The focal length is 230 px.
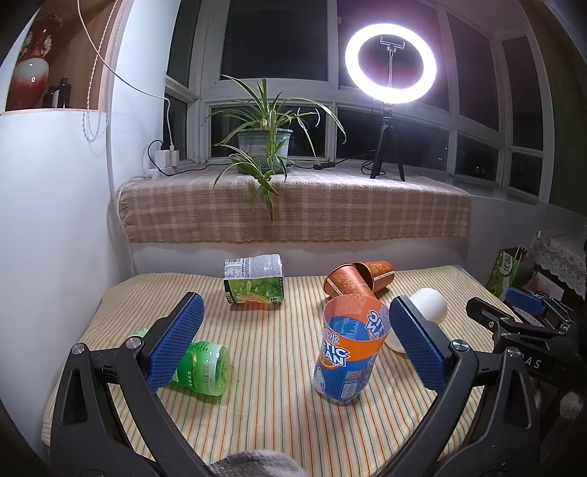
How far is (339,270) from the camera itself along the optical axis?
14.78 inches

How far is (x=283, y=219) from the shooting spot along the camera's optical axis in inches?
18.71

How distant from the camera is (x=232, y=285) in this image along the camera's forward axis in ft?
1.125

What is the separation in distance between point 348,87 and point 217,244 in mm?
1090

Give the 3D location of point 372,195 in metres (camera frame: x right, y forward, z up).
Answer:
(0.170, 0.471, 0.082)

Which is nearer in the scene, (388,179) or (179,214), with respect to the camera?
(179,214)

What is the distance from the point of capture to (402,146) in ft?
3.968

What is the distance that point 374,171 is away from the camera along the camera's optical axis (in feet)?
1.807

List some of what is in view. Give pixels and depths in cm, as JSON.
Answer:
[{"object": "green plastic cup", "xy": [206, 366], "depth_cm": 19.0}, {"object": "green labelled cut bottle", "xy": [255, 280], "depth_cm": 34.6}]

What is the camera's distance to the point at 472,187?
3.597 ft

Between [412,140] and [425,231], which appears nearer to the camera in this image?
[425,231]

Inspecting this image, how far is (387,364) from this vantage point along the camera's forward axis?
10.06 inches

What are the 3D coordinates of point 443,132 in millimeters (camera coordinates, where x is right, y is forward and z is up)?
(1021, 1185, 682)

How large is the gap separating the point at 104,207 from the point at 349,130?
117.8 centimetres

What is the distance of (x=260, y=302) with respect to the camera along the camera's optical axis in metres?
0.387

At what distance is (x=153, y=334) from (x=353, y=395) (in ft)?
0.739

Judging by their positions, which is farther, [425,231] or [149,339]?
[425,231]

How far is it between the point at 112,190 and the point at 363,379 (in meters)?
0.610
